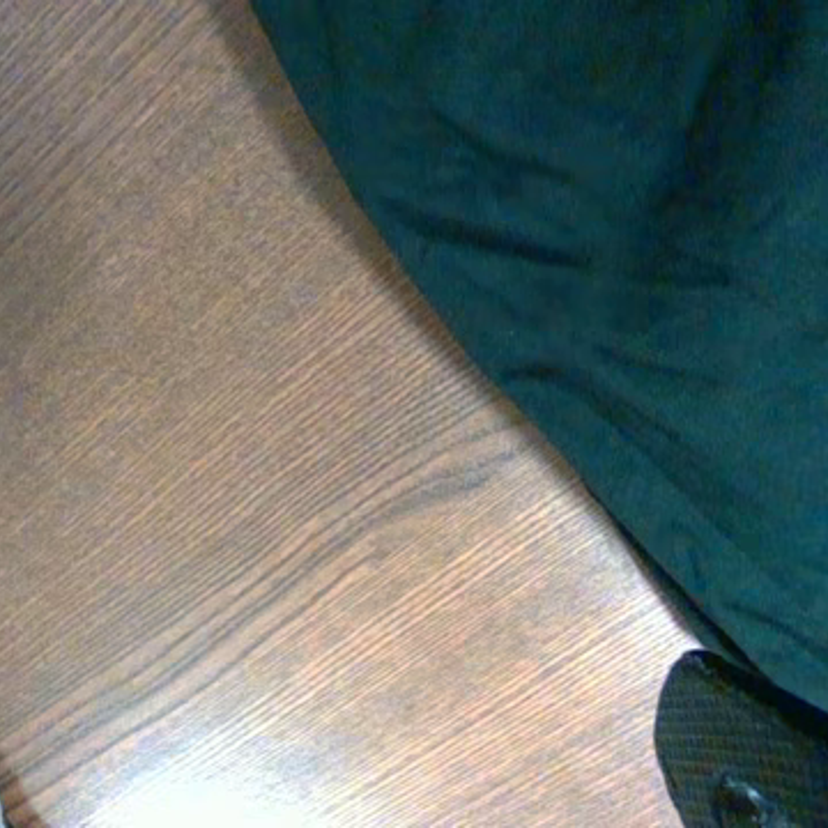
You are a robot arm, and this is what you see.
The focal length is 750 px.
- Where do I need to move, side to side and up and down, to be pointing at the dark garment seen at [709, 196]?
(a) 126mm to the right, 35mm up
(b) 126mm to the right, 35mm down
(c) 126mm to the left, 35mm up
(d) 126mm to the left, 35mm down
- a
